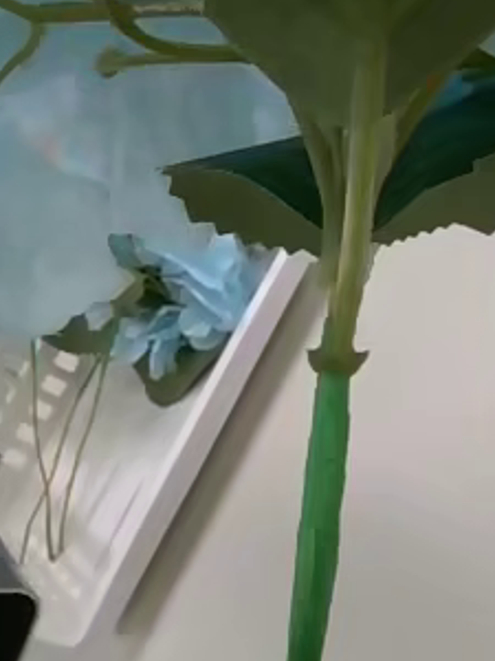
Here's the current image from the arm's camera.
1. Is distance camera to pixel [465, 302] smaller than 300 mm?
No.
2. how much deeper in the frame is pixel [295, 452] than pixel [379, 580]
Approximately 97 mm.
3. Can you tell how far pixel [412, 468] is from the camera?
Approximately 477 mm.
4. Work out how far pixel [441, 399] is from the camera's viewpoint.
Approximately 486 mm.
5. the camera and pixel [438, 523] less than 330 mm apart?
No.
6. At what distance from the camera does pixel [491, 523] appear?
Approximately 423 mm.
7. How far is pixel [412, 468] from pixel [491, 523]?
Approximately 65 mm.
